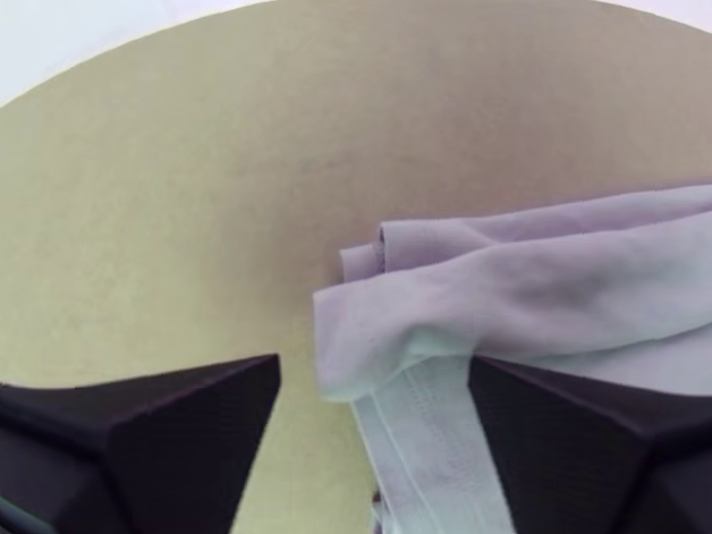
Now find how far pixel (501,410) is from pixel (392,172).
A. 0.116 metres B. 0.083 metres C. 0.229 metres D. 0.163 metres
A
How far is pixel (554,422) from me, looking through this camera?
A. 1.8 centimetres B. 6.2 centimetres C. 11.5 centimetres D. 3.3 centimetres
B
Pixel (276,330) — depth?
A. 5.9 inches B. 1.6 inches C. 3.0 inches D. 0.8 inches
A
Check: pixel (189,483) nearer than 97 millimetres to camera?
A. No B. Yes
B
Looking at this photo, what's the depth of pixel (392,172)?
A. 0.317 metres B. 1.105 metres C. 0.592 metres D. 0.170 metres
D
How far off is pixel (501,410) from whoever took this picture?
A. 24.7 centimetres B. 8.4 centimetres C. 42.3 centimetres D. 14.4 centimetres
B
